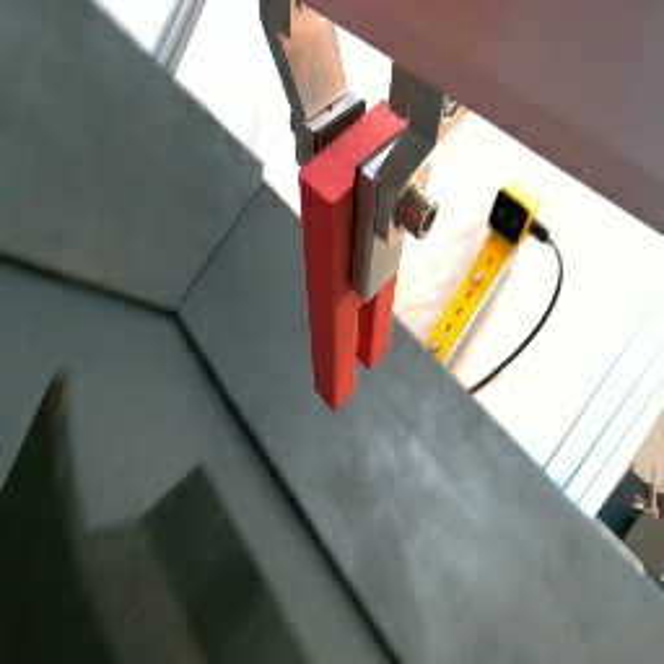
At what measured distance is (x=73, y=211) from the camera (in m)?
0.355

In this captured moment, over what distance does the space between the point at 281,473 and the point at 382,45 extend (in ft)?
1.028

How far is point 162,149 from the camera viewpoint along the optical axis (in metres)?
0.442

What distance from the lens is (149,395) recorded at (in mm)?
326

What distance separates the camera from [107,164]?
1.264 ft

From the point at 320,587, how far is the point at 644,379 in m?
0.369

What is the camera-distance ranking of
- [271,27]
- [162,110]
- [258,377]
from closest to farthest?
[271,27] → [258,377] → [162,110]

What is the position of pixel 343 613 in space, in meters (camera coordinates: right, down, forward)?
(0.015, 0.157, 0.302)

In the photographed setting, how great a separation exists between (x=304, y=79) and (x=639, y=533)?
396.6 centimetres

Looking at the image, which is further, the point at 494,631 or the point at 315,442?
the point at 315,442

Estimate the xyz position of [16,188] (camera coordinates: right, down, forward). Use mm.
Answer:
(-242, -87, 317)

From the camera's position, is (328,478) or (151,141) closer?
(328,478)

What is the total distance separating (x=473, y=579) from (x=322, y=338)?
26.2 cm

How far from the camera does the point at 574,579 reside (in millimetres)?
332

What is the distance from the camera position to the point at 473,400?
1.376 feet

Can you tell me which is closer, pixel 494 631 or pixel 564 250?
pixel 494 631

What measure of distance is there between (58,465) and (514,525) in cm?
34.7

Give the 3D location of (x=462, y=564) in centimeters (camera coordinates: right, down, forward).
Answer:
(11.4, 14.1, 33.1)

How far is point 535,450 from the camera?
465 mm

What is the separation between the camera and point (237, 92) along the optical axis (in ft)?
2.534

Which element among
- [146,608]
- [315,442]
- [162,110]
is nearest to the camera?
[146,608]

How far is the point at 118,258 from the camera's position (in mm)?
391

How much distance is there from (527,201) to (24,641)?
0.488 metres
